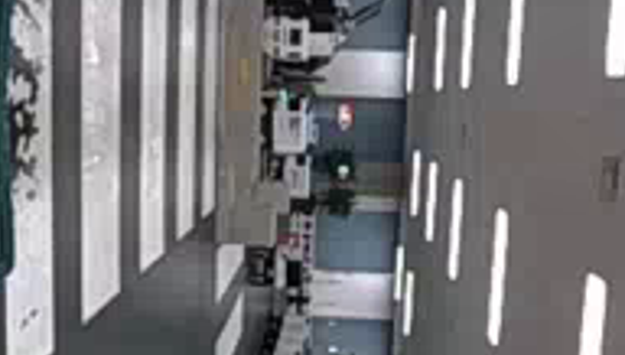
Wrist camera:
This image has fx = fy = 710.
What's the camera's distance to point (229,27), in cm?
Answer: approx. 680.4cm
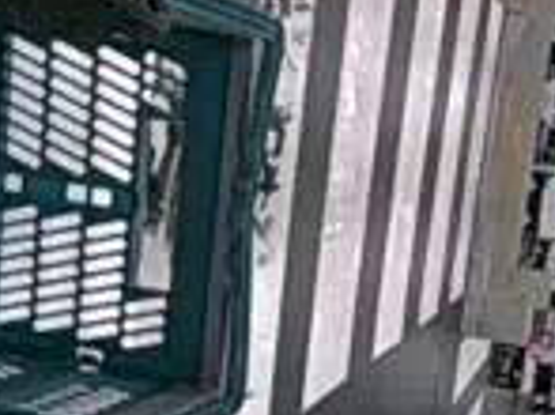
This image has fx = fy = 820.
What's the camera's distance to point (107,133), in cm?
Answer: approx. 47.3cm
